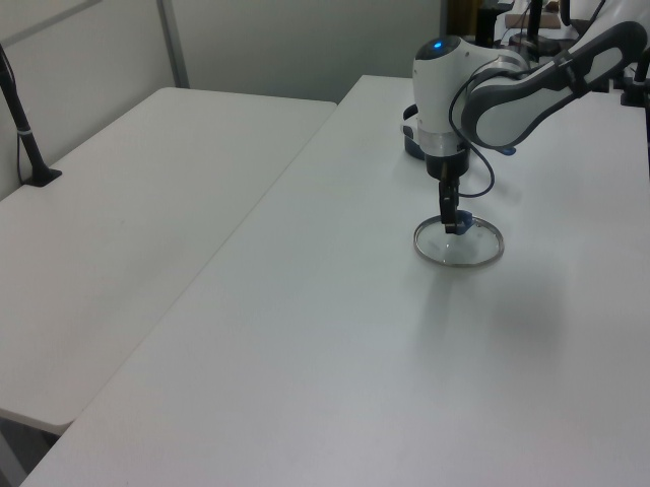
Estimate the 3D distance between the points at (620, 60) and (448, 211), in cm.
36.4
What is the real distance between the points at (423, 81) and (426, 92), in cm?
1.8
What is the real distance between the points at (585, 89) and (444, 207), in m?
0.310
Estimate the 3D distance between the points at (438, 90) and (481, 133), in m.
0.110
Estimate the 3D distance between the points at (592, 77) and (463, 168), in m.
0.279
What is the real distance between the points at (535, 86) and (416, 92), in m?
0.195
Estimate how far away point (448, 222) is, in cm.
109.5
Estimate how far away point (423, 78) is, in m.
0.948
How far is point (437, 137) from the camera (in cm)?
100.6
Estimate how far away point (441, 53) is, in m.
0.923
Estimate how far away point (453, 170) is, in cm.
105.6
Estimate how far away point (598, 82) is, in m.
0.836
